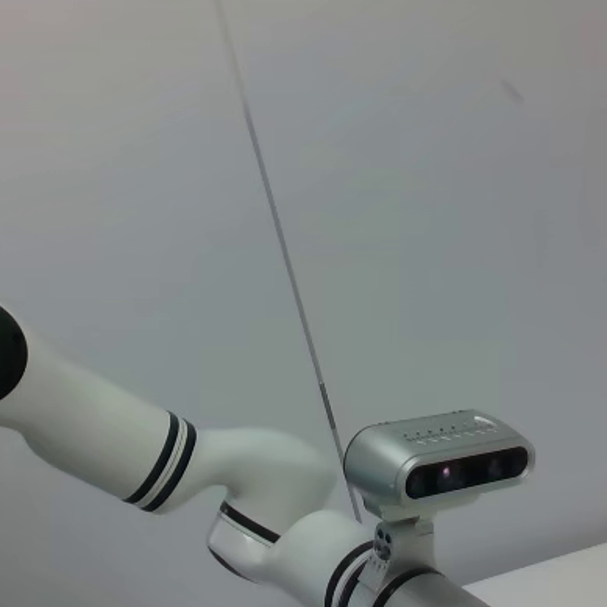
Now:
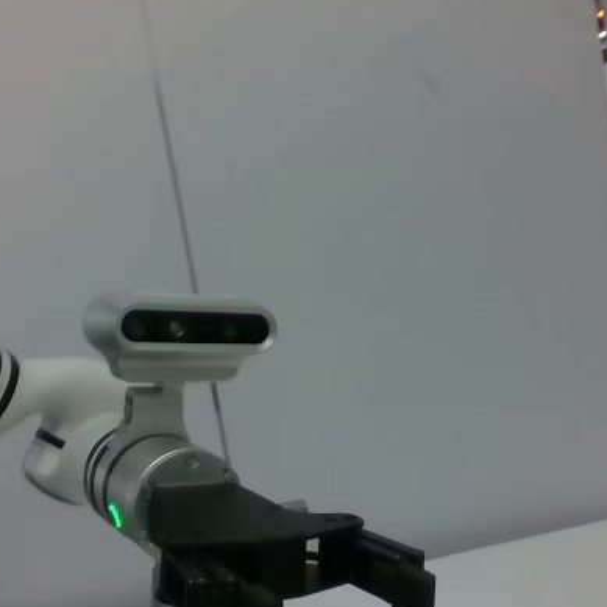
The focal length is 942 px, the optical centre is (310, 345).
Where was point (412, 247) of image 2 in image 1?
[508, 254]
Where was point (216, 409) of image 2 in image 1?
[331, 426]
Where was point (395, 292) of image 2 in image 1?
[495, 300]
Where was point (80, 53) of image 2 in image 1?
[178, 107]
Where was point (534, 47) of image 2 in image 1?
out of view
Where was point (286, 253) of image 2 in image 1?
[385, 273]
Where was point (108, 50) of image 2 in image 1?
[203, 100]
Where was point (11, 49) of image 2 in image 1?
[115, 110]
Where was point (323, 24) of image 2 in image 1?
[403, 49]
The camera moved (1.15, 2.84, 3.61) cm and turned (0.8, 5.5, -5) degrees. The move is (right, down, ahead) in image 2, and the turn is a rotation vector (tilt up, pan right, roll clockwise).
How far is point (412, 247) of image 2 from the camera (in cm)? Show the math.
Match in image 1: (508, 254)
Lens distortion: small
Without the rotation = (508, 254) rotated by (-0.8, -5.5, 5) degrees = (422, 282)
Shift in y = 282 - 247 = 35 px
Pixels from centre = 282 - 345 = -63 px
Depth = (focal length · move down - pixels from centre · move ahead) / shift = (942 · 2.84 - (-63) · 3.61) / 35 = (2675.28 - (-227.43)) / 35 = 2902.71 / 35 = 82.9 cm
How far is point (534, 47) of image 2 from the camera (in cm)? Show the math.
Match in image 1: out of view, so can't triangulate
Depth ≈ 85.4 cm
